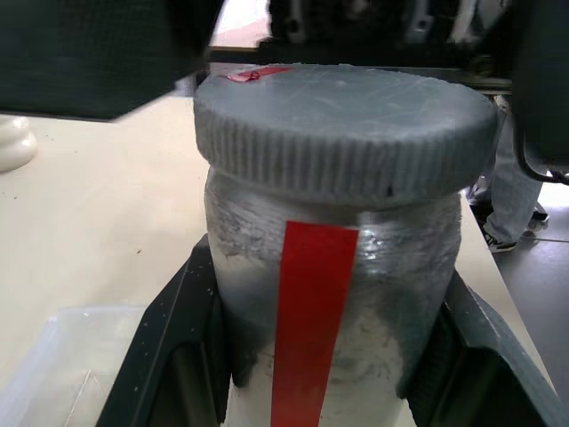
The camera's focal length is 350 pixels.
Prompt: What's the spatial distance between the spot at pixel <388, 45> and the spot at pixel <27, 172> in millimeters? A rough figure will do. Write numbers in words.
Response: Four hundred eighty-six millimetres

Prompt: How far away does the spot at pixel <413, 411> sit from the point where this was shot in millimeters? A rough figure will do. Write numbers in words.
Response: Seventy-two millimetres

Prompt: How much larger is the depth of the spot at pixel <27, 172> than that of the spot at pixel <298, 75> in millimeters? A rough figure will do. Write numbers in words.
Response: Three hundred sixty millimetres

